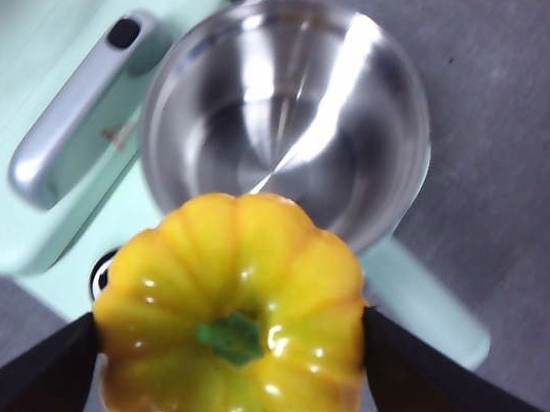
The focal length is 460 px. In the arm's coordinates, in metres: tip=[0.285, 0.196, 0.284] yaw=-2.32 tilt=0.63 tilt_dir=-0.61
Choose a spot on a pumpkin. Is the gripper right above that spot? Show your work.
Pumpkin: at (230, 324)
Where the gripper would land: (231, 326)
Gap right in the picture ≈ 0.001 m
Gap up in the picture ≈ 0.000 m
Picture right, in the arm's axes = (cos(yaw), sin(yaw)) = (cos(-2.32), sin(-2.32)) = (-0.681, -0.732)
Picture up, in the arm's axes = (-sin(yaw), cos(yaw)) = (0.732, -0.681)
Move = gap right · picture right + gap up · picture up = 0.001 · (-0.681, -0.732) + 0.000 · (0.732, -0.681) = (-0.001, -0.001) m
New position = tip + move = (0.285, 0.196) + (-0.001, -0.001) = (0.284, 0.195) m
Length of the move = √((-0.001)² + (-0.001)²) = 0.001 m
Lined up (within 0.02 m)? 0.001 < 0.02, so yes
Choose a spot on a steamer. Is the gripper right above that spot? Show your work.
Steamer: at (287, 113)
Where the gripper would land: (231, 326)
Gap right in the picture ≈ 0.023 m
Gap up in the picture ≈ 0.148 m
Picture right, in the arm's axes = (cos(yaw), sin(yaw)) = (cos(-2.32), sin(-2.32)) = (-0.681, -0.732)
Picture up, in the arm's axes = (-sin(yaw), cos(yaw)) = (0.732, -0.681)
Move = gap right · picture right + gap up · picture up = 0.023 · (-0.681, -0.732) + 0.148 · (0.732, -0.681) = (0.093, -0.118) m
New position = tip + move = (0.285, 0.196) + (0.093, -0.118) = (0.378, 0.078) m
Length of the move = √(0.093² + (-0.118)²) = 0.150 m
Lined up (within 0.02 m)? 0.150 ≥ 0.02, so no
